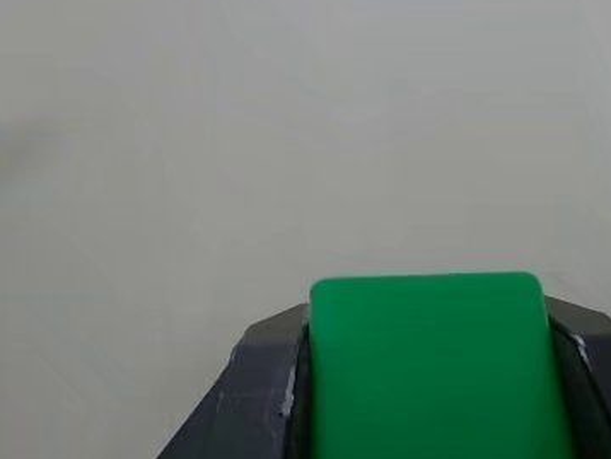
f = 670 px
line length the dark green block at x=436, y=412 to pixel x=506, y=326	13 mm.
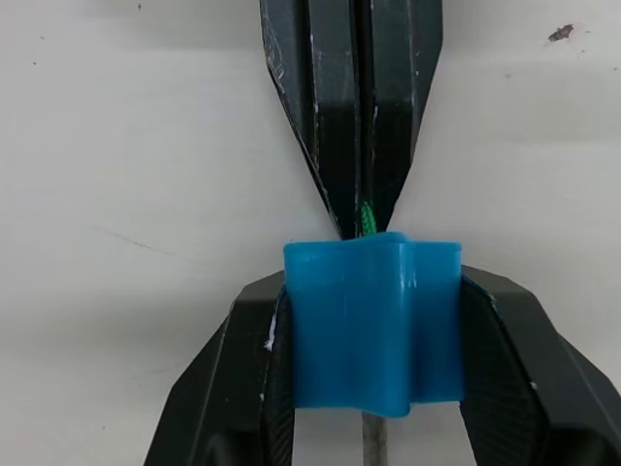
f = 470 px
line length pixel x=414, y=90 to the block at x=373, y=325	40 mm.
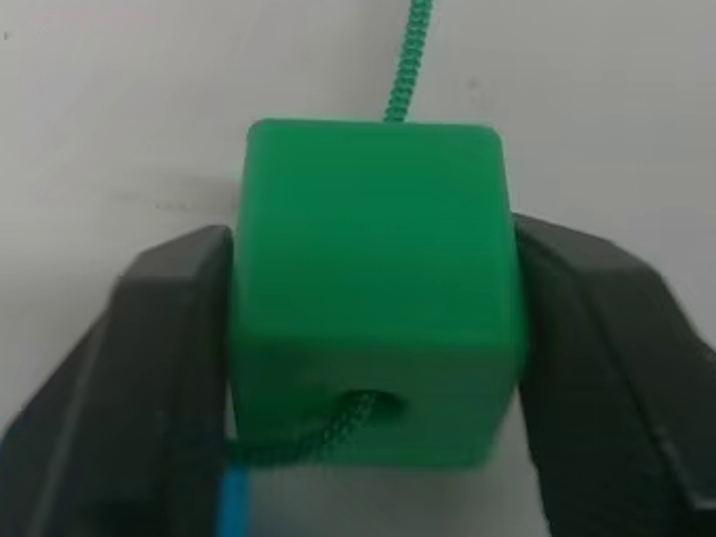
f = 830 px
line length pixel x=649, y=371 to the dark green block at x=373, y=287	26 mm.
